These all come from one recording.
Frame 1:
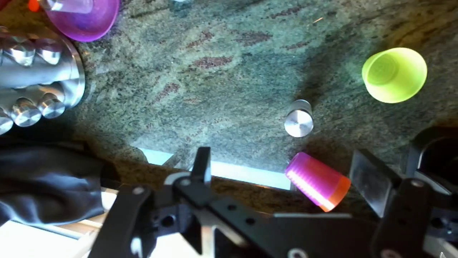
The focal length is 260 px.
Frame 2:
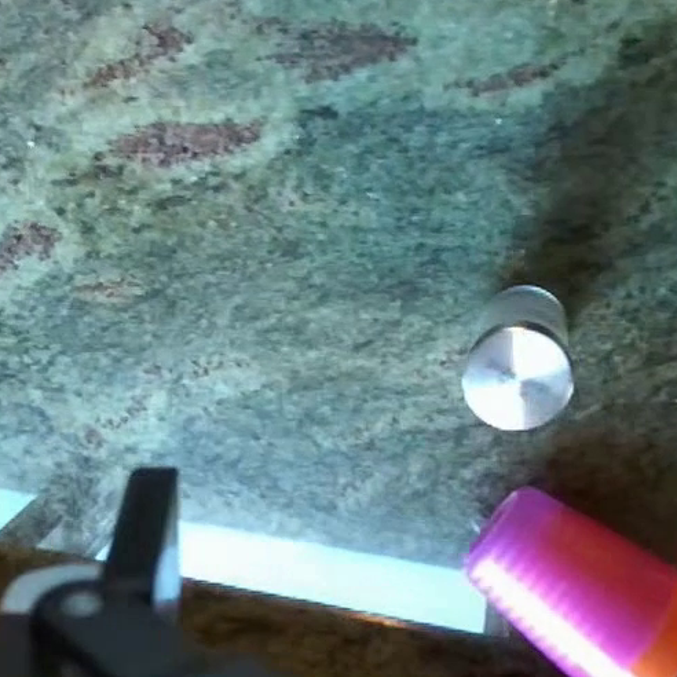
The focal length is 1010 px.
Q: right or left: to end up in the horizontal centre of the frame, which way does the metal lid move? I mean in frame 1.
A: left
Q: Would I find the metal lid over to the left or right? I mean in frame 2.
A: right
